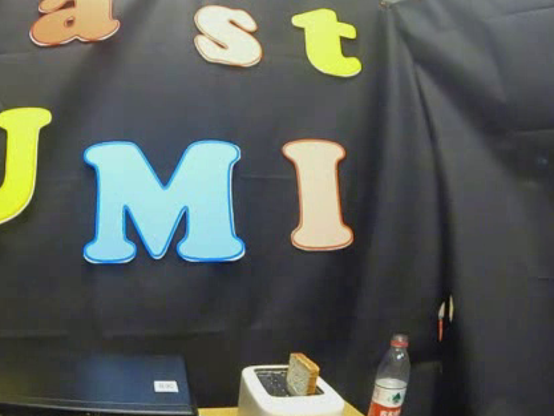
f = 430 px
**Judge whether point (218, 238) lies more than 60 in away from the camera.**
no

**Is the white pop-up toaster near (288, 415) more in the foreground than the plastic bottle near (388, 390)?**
yes

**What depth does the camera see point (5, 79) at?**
About 34.9 in from the camera.

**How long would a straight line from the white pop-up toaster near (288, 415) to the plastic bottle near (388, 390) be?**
Somewhere around 10.1 in.

